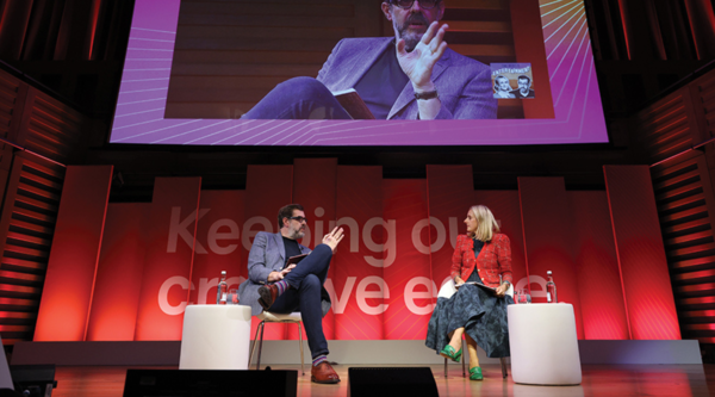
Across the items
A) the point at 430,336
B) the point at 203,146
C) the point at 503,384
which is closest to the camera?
the point at 503,384

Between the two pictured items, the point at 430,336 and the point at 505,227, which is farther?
the point at 505,227

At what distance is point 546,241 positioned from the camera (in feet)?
14.4

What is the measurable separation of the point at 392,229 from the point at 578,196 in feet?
6.31

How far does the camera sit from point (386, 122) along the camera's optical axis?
14.3 ft

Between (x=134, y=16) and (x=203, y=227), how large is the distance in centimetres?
229

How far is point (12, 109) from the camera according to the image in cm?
398

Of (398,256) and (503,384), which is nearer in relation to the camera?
(503,384)

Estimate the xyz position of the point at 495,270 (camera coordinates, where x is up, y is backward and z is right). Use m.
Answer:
(-0.47, -2.93, 0.90)

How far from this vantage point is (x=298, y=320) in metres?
2.85

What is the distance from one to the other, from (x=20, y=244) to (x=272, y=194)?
228cm

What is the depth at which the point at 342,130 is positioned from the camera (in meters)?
4.36

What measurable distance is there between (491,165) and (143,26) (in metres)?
3.90

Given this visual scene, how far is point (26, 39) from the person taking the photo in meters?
4.50

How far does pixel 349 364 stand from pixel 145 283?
6.80 feet

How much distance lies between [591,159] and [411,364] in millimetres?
2963

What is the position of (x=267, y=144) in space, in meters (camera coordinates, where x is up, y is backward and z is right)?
(0.51, -4.32, -0.86)

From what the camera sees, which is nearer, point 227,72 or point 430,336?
point 430,336

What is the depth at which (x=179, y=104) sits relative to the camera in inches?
174

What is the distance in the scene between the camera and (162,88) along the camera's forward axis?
14.6 feet

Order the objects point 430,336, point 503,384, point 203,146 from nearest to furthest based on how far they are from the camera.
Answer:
point 503,384
point 430,336
point 203,146

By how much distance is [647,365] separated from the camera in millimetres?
3553

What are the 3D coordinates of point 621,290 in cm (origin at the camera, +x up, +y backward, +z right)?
(-88, -431, 253)
